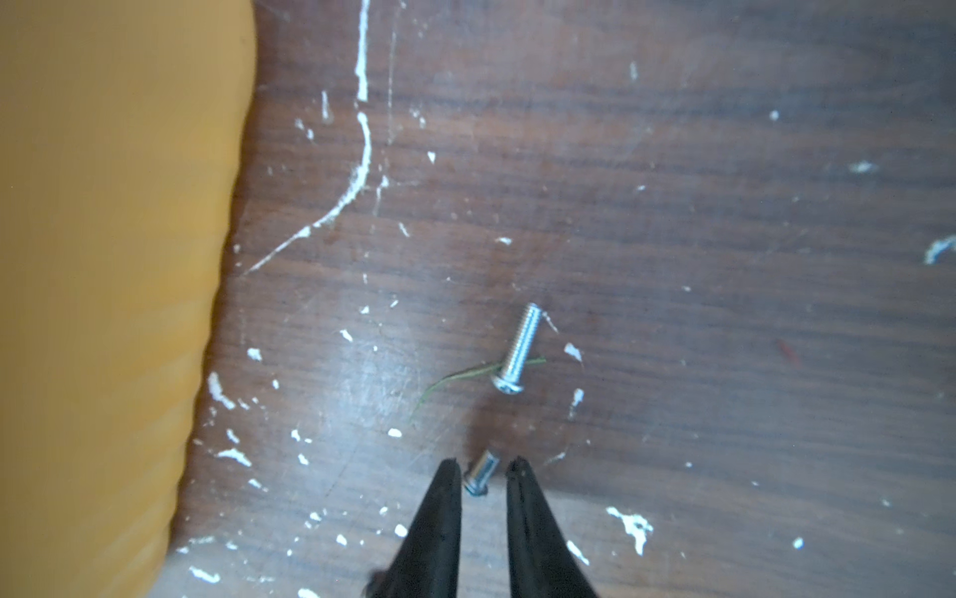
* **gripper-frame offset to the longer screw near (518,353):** right 0.4in, up 1.3in and forward 0.5in
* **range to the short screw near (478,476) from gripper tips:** 0.3in
